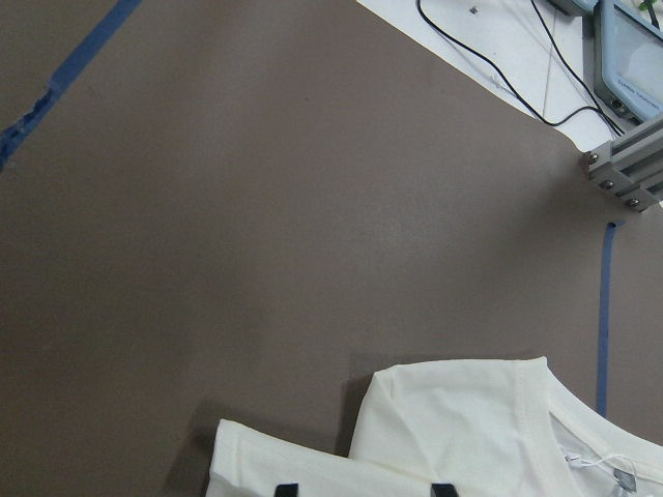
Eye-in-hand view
From the lens, point (40,140) is about 23.9 centimetres away.
The depth of point (476,388) is 29.7 centimetres.
The straight-line distance between point (559,435) and point (40,140) is 35.0 centimetres.
Relative to the camera, point (38,120) sits at a depth of 24.2 centimetres.
Point (559,435) appears at a camera distance of 31.4 centimetres.
The direct distance between point (453,84) and point (66,408) works out to 34.6 centimetres.
